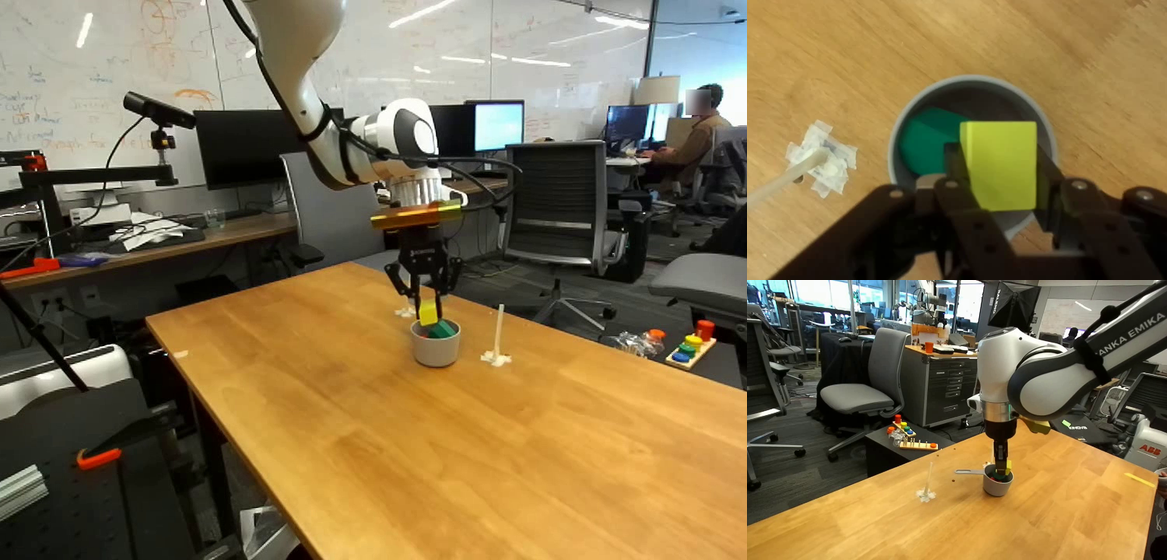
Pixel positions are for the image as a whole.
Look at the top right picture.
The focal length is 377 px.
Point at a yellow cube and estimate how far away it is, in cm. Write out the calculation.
Location: (1001, 170)
Edges: (998, 121), (998, 211)
Size in the image = 211 − 121 = 90 px
Physical size ≈ 3.6 cm
Depth = focal length × physical size ÷ size in the image = 377 × 3.6 ÷ 90 = 15.1 cm
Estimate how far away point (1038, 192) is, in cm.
14.7
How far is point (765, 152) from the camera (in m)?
0.269
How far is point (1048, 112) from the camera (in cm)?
24.2
